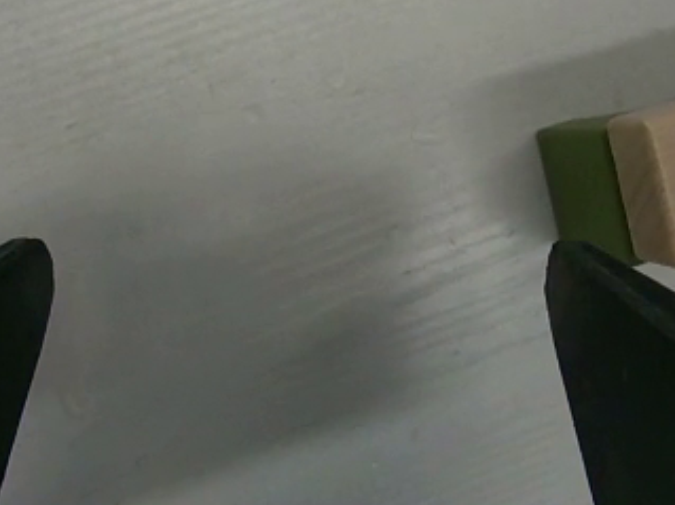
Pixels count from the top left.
Operator: What's the length of the vector from the surface at (511, 341) to the surface at (174, 178)? I need it in centimetres. Answer in JSON.
Robot: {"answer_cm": 9.2}
Operator: Guess how far the surface at (174, 178) is from the lens. I need it in centimetres. Answer in JSON.
Robot: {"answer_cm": 18.3}
Operator: Which of these two is further from the camera: the surface at (307, 64), the surface at (49, 273)? Answer in JSON.
Robot: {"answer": "surface at (307, 64)"}
